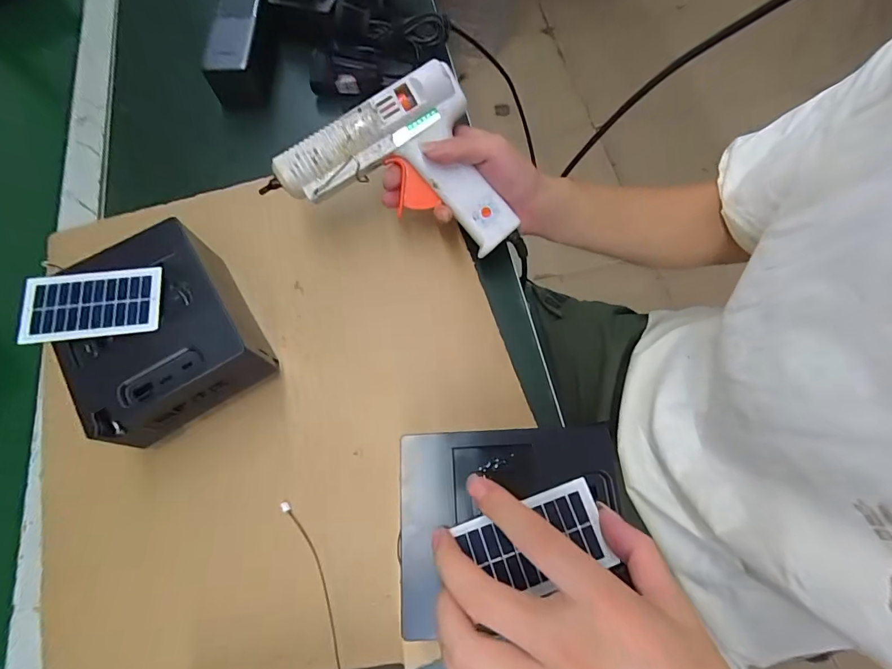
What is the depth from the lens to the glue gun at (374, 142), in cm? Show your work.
Edge pixels: (261, 192), (452, 74)
Real size across the line of sight: about 19.9 cm
Size in the image = sqrt((452 - 261)^2 + (192 - 74)^2) = 225 px
Focal length: about 420 px
Depth = focal length * real size / size in the image = 420 * 19.9 / 225 = 37.1 cm
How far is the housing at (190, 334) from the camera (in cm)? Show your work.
Edge pixels: (65, 385), (239, 290)
Real size across the line of sight: about 16.1 cm
Size in the image = sqrt((239 - 65)^2 + (385 - 290)^2) = 198 px
Depth = focal length * real size / size in the image = 420 * 16.1 / 198 = 34.2 cm
